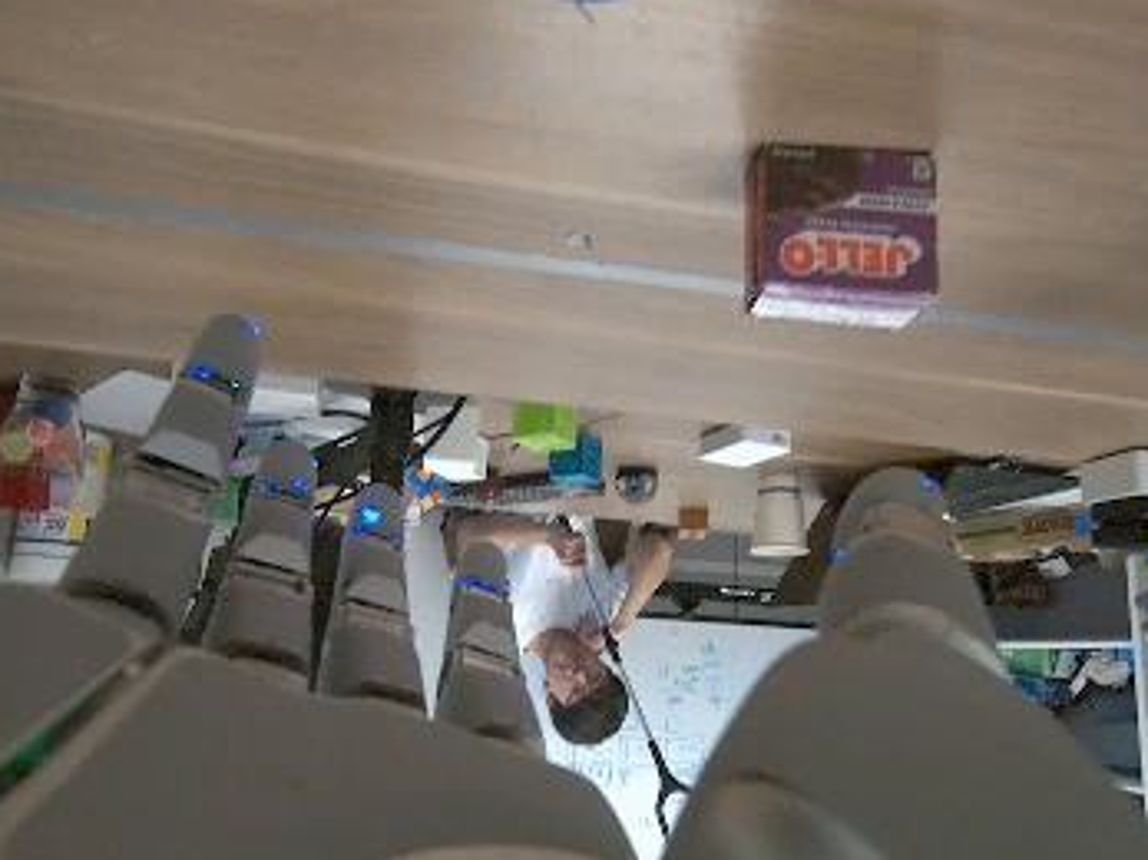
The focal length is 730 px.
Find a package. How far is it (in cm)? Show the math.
Position in the image: (841, 233)
Endpoints: (749, 236), (937, 236)
Size in the image = 937 - 749 = 188 px
Actual size ~ 9.2 cm
Distance from the camera = focal length * actual size / size in the image = 730 * 9.2 / 188 = 35.7 cm
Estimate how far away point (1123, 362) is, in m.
0.59
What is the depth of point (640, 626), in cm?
221.9
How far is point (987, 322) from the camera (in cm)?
53.7
